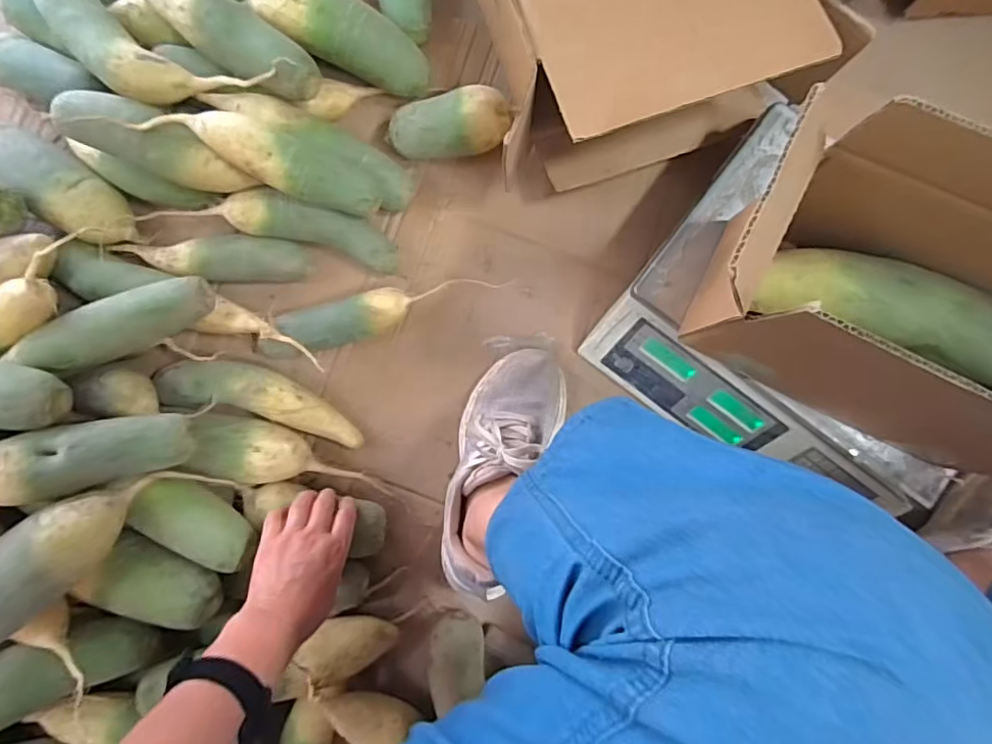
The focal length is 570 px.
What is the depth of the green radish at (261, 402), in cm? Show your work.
Endpoints: (155, 382), (361, 432)
Actual size ≈ 22.1 cm
Size in pixels = √((361 − 155)² + (432 − 382)²) = 212 px
Distance from the camera = focal length × actual size / size in pixels = 570 × 22.1 / 212 = 59.4 cm
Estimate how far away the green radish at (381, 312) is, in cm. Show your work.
Endpoints: (259, 350), (502, 284)
Actual size ≈ 26.8 cm
Size in pixels = √((502 − 259)² + (350 − 284)²) = 252 px
Distance from the camera = focal length × actual size / size in pixels = 570 × 26.8 / 252 = 60.6 cm
